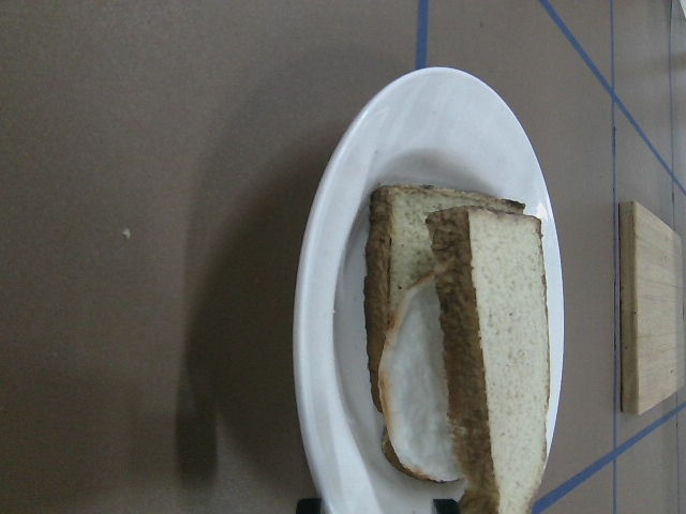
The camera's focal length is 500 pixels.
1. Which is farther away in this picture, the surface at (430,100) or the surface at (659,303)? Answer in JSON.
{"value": "surface at (659,303)"}
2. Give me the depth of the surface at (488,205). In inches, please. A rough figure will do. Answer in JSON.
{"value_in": 10}
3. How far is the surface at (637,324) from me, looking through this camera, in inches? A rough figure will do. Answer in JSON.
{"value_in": 22}
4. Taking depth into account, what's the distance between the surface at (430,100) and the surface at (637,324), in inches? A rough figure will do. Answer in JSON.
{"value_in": 19}
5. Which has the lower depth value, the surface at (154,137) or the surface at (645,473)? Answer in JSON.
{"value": "surface at (154,137)"}
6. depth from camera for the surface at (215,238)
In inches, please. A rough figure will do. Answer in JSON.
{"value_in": 7}
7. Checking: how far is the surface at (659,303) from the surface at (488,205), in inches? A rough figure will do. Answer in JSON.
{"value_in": 21}
